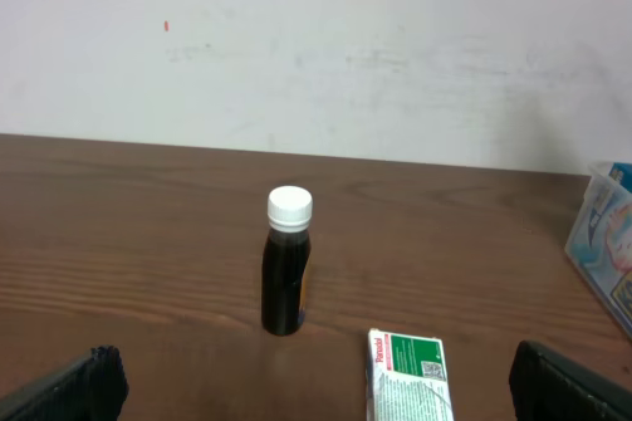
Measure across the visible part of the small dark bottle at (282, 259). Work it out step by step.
Physical span ≈ 3.1 cm
Edge pixels: (263, 258), (306, 262)
Span in pixels = √((306 − 263)² + (262 − 258)²) = 43 px
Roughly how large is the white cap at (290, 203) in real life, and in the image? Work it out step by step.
Physical span ≈ 3.1 cm
Edge pixels: (290, 186), (290, 231)
Span in pixels = 231 − 186 = 45 px
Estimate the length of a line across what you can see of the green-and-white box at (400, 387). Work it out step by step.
Physical span ≈ 5.0 cm
Edge pixels: (368, 387), (447, 387)
Span in pixels = 447 − 368 = 79 px
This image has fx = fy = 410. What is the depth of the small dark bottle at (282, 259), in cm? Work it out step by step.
Distance from the camera = focal length × physical span / span in pixels = 410 × 3.1 / 43 = 29.6 cm
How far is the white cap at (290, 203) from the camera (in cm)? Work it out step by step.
Distance from the camera = focal length × physical span / span in pixels = 410 × 3.1 / 45 = 28.2 cm
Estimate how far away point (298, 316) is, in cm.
31.5
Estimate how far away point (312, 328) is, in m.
0.328
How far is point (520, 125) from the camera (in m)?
0.585
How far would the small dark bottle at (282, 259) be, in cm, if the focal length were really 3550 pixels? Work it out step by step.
Distance from the camera = focal length × physical span / span in pixels = 3550 × 3.1 / 43 = 255.9 cm
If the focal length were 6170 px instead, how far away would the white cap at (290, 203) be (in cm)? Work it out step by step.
Distance from the camera = focal length × physical span / span in pixels = 6170 × 3.1 / 45 = 425.0 cm
